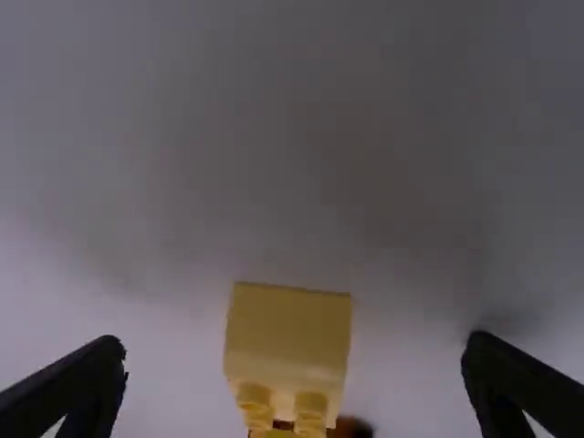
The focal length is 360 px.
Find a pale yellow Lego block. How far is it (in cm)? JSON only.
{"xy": [287, 333], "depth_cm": 9.2}
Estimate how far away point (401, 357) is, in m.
0.114
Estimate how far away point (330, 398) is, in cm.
9.4
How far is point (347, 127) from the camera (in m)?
0.060
